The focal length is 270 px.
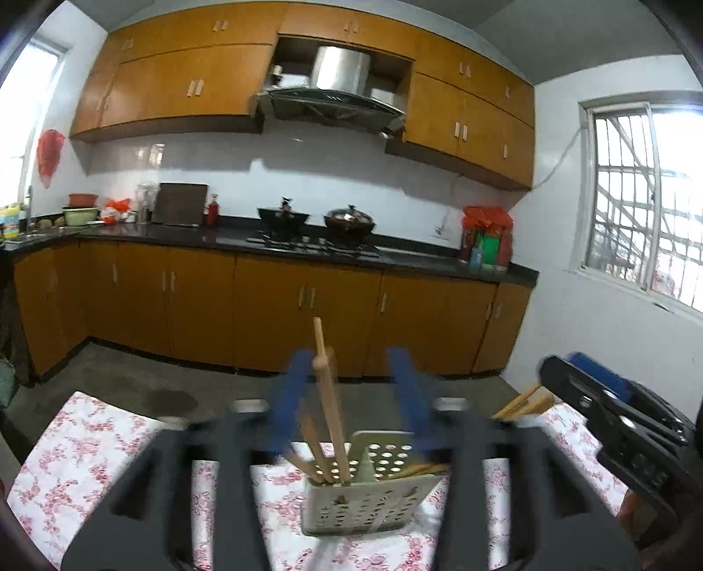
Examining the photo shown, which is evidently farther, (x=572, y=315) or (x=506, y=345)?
(x=506, y=345)

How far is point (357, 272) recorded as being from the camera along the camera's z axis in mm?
1388

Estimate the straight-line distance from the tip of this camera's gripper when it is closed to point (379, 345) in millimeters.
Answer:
1437

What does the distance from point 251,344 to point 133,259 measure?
838 millimetres

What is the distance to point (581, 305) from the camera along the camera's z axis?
1.213m

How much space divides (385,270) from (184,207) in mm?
1411

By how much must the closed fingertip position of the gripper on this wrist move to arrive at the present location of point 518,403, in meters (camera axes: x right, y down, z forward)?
(0.124, 0.052, 0.028)

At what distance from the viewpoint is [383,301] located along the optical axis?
4.777 ft

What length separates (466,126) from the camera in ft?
4.776

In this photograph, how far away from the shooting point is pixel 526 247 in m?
1.746

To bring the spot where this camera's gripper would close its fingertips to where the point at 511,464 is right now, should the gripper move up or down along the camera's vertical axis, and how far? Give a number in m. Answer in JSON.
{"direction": "down", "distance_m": 0.027}

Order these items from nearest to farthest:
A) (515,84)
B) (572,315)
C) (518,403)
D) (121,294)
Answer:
1. (518,403)
2. (121,294)
3. (572,315)
4. (515,84)

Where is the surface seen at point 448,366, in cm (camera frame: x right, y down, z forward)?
(65.6, 54.5, 167.3)

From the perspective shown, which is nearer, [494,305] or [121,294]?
[121,294]

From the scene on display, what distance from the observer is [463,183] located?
1.939 metres

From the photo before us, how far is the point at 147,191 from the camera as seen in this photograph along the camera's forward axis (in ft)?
4.705

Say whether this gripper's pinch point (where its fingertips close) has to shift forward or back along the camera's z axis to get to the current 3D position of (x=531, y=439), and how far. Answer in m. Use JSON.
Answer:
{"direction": "back", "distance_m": 0.065}

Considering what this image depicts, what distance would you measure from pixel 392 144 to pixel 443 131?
358mm

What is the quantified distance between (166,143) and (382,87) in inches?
65.93

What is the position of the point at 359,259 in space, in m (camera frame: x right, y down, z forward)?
(0.045, -0.132, 1.371)

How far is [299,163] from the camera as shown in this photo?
1.698 m

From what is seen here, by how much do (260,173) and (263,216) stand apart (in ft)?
1.482

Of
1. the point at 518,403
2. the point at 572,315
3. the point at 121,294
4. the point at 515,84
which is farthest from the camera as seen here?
the point at 515,84

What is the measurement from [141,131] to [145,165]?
0.281 meters

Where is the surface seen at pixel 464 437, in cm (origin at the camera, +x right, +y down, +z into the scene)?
(3.6, 4.8, 7.0)

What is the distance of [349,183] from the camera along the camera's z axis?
5.893 ft

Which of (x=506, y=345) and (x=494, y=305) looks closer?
(x=494, y=305)
